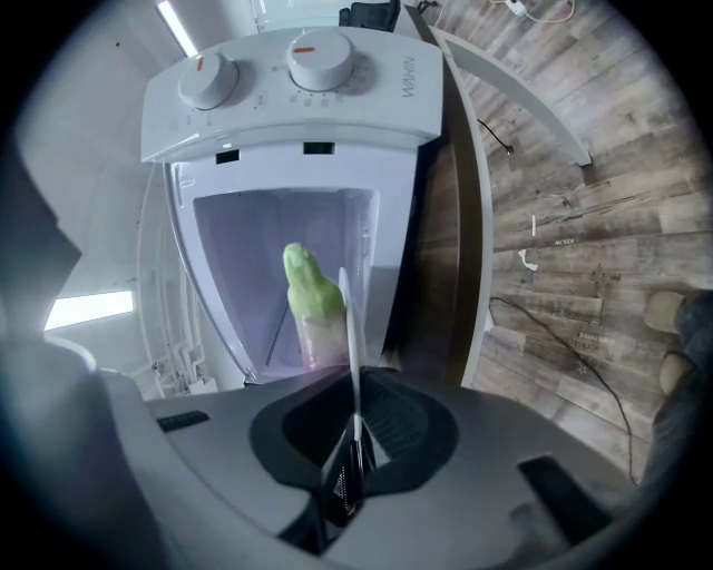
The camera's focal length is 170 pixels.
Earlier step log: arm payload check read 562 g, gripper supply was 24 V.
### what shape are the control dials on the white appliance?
They're round.

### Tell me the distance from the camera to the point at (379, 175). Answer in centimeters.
About 12.3 centimeters

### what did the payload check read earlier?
562 g

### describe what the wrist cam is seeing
A gripper is reaching over an open, pale-lined compartment in a white appliance, with a green-topped object between its jaws and a wood-look floor off to the right.

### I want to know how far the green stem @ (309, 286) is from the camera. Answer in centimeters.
About 10.4 centimeters

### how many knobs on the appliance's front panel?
There are two knobs.

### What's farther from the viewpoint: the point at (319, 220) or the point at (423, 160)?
The point at (319, 220)

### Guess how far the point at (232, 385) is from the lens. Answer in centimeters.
About 217.0 centimeters

